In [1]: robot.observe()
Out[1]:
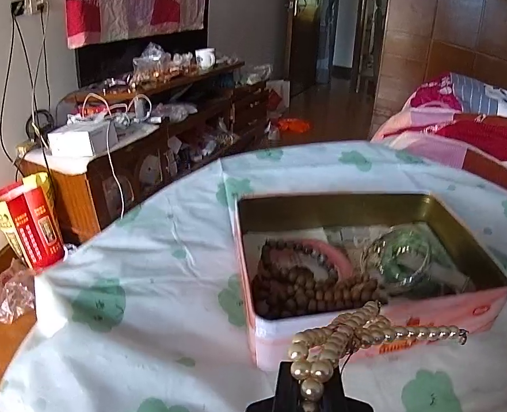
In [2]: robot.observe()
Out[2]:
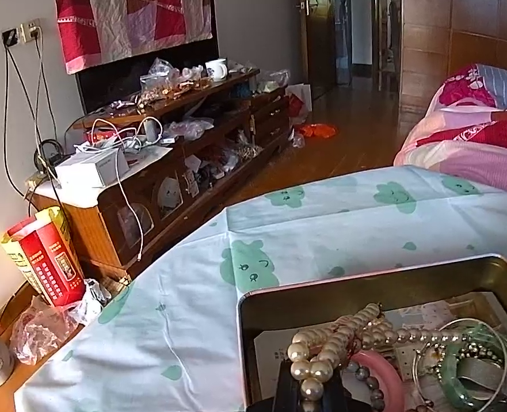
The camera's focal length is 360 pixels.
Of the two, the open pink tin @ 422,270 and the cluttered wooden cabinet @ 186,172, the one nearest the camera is the open pink tin.
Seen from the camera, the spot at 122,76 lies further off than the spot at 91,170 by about 0.40 m.
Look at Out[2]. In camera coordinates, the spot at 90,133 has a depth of 1.30 m.
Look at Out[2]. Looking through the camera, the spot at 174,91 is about 1.34 m away.
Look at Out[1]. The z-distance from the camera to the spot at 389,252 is 0.28 m.
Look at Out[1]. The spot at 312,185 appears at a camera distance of 0.41 m.
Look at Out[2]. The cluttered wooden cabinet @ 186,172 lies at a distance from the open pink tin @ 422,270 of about 1.30 m.
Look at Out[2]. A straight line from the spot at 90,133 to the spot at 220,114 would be 0.63 m long.
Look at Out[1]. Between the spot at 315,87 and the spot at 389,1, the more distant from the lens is the spot at 315,87.
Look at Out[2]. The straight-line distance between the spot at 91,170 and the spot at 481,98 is 1.31 m.
